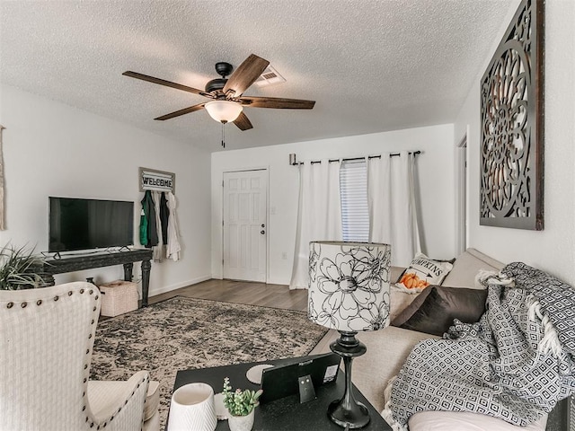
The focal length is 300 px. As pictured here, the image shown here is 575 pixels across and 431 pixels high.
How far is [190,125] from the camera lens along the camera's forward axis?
161 inches

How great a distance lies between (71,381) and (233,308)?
118 inches

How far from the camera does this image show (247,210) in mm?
5523

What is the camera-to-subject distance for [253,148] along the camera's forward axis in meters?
5.45

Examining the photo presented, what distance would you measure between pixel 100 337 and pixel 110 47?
2497 mm

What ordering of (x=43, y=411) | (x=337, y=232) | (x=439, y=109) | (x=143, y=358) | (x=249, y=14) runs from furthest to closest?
(x=337, y=232)
(x=439, y=109)
(x=143, y=358)
(x=249, y=14)
(x=43, y=411)

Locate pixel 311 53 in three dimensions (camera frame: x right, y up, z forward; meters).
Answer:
(0.18, 1.23, 2.30)

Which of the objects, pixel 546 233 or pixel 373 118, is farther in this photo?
pixel 373 118

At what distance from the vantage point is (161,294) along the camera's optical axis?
4508 millimetres

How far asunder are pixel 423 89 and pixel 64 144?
385 cm

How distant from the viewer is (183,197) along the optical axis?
5.08 m

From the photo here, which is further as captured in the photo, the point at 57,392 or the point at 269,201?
the point at 269,201

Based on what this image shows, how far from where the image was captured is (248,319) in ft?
11.1

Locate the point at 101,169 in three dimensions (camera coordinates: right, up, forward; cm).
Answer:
(-230, 57, 375)

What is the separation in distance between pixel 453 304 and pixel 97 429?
1.42 metres

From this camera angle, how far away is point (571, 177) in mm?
1050

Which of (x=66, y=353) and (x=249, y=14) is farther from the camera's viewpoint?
(x=249, y=14)

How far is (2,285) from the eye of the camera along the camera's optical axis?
2453 millimetres

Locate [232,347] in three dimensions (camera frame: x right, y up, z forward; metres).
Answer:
(-0.48, -1.15, 2.62)

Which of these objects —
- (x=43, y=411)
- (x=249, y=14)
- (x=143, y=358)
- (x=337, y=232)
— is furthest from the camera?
(x=337, y=232)

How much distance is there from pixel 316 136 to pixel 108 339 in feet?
12.1

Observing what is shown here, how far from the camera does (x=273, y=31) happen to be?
6.66ft

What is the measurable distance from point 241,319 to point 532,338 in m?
2.85
